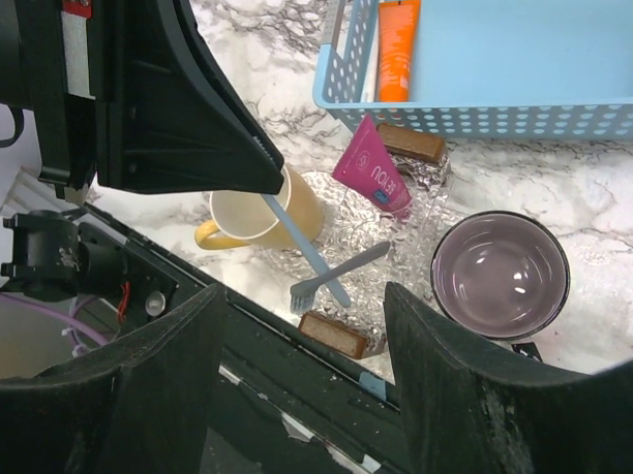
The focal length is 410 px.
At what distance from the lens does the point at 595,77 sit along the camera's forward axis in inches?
13.96

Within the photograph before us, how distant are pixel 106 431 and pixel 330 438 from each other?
0.36 metres

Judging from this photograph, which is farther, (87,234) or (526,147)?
(87,234)

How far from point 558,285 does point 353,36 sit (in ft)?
1.00

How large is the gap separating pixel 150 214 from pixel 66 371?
0.49 meters

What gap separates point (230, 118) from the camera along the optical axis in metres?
0.18

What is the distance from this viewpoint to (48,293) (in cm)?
41.7

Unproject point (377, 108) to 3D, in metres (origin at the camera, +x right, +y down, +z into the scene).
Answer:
(0.052, -0.109, 0.345)

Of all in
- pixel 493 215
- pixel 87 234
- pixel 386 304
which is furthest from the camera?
pixel 87 234

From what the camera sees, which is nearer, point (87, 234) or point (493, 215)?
point (493, 215)

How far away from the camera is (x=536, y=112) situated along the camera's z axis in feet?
1.01

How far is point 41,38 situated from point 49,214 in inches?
14.13

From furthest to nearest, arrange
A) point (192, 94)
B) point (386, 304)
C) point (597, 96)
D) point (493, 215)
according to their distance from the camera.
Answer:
point (597, 96) → point (493, 215) → point (192, 94) → point (386, 304)

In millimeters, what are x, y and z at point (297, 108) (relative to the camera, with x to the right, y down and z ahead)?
(-22, -150, 475)

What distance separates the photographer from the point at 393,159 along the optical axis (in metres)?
0.35

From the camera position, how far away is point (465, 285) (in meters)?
0.36

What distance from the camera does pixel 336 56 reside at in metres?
0.39

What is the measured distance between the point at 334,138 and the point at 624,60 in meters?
0.27

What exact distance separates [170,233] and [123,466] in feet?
1.53

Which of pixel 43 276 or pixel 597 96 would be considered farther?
pixel 43 276

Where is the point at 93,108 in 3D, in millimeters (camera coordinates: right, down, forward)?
(-85, -49, 155)

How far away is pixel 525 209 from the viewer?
0.36 metres

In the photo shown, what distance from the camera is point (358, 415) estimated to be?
0.38 metres
